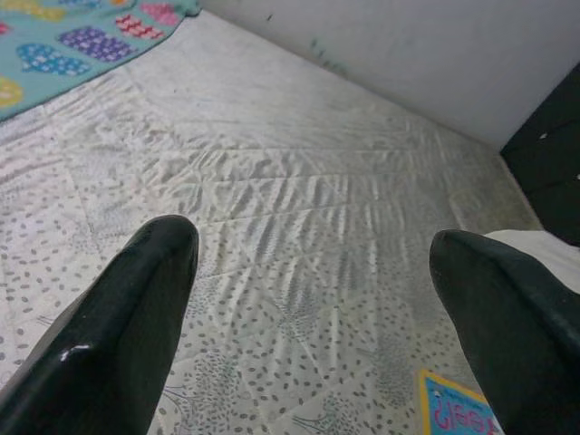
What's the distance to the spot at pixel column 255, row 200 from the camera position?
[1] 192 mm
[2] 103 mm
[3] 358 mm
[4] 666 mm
4
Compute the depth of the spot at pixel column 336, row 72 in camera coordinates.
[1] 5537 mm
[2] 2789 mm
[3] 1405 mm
3
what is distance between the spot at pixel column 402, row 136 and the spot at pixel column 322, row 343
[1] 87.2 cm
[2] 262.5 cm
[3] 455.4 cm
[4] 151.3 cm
1
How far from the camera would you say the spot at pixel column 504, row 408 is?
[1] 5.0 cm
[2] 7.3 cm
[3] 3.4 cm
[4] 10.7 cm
2
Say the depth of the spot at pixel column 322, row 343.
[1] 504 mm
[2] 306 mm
1
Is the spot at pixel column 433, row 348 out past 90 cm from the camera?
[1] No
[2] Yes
1
